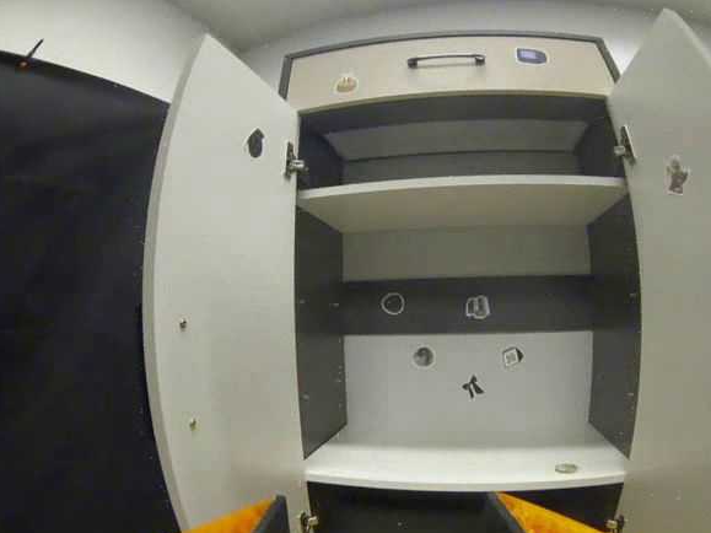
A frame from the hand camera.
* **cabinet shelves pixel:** (x=462, y=464)
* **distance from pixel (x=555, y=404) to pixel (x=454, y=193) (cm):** 47.3
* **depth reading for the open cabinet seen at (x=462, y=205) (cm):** 58.1
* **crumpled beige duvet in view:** No.
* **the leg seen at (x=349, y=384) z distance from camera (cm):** Not in view.
